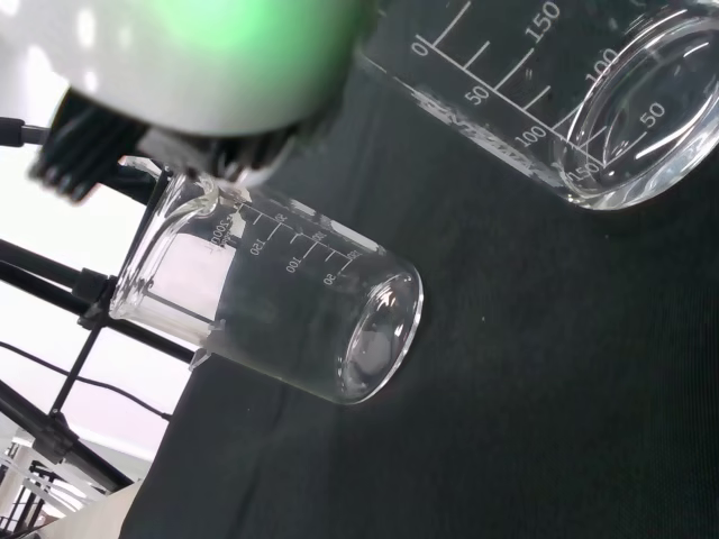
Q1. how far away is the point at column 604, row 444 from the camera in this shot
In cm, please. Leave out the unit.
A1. 14.9

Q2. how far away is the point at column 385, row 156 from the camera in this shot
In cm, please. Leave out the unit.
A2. 37.0

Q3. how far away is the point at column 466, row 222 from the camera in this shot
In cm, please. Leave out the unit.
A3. 25.2

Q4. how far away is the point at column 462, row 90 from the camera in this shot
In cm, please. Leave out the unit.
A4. 15.3

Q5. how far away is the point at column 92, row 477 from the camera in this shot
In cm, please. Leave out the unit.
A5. 66.9

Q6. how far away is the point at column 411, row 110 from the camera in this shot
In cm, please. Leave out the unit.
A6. 36.7

